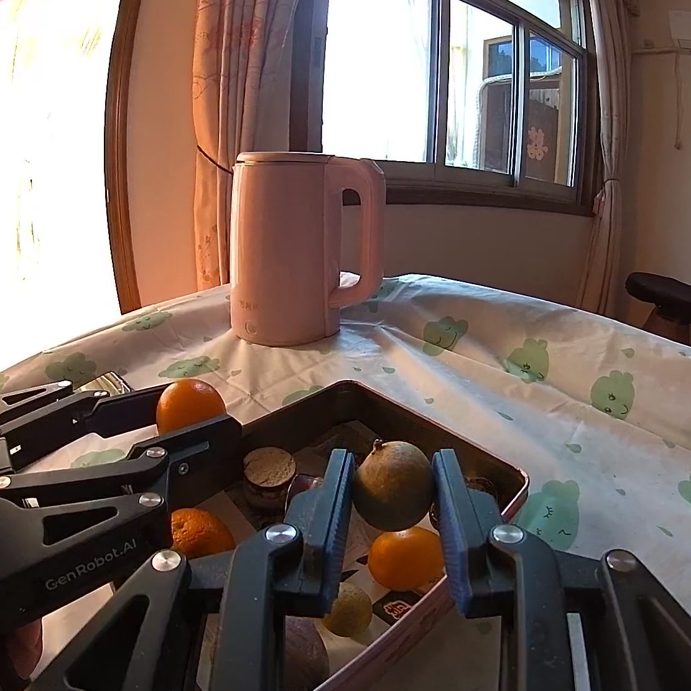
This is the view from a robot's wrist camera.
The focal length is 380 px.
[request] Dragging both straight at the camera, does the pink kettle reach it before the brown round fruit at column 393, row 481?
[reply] No
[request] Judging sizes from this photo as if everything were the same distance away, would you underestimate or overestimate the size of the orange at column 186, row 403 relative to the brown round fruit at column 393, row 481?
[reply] Underestimate
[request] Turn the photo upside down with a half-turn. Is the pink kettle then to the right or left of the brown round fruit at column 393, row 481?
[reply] Right
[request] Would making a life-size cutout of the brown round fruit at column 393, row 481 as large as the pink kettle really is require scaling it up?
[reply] Yes
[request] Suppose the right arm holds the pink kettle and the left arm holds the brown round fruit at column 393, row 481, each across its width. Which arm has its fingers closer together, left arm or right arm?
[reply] Left arm
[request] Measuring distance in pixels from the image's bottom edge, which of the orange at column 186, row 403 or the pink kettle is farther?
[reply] The pink kettle
